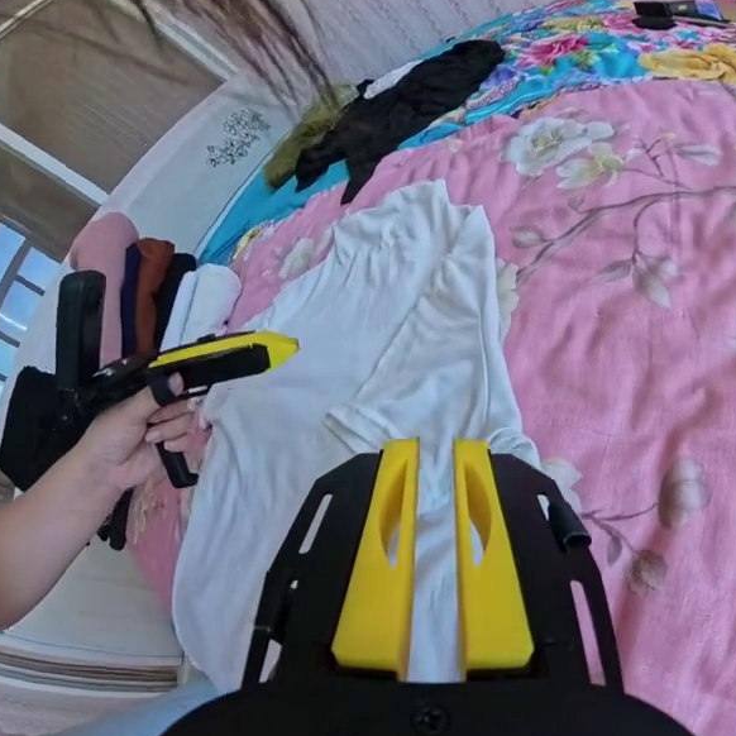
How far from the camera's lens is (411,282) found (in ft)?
1.056

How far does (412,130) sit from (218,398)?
0.521m

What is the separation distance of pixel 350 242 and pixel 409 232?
0.091 m

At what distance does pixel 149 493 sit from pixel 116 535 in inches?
8.48

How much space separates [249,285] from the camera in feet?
2.050

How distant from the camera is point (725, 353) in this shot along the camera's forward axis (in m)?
0.122

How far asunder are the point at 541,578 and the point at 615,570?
0.331 ft

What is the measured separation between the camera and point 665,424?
13.1cm

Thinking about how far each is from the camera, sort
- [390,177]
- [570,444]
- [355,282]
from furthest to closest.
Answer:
[390,177]
[355,282]
[570,444]

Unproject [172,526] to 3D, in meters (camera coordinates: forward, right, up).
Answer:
(0.445, -0.293, -0.211)

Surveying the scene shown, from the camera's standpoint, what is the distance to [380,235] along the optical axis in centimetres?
38.1

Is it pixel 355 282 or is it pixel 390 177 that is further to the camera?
pixel 390 177

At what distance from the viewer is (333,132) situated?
2.583ft

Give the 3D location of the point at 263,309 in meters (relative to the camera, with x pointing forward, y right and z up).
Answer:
(0.531, -0.157, 0.090)

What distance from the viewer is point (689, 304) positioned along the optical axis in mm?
146

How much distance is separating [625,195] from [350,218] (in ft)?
0.953

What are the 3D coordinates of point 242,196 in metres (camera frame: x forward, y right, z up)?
(1.258, -0.483, 0.650)

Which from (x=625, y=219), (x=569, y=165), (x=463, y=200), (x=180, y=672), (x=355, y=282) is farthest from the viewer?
(x=180, y=672)

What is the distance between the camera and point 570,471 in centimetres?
15.2

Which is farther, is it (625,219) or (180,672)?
(180,672)

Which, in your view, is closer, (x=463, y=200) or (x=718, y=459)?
(x=718, y=459)

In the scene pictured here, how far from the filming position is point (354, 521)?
0.081 meters
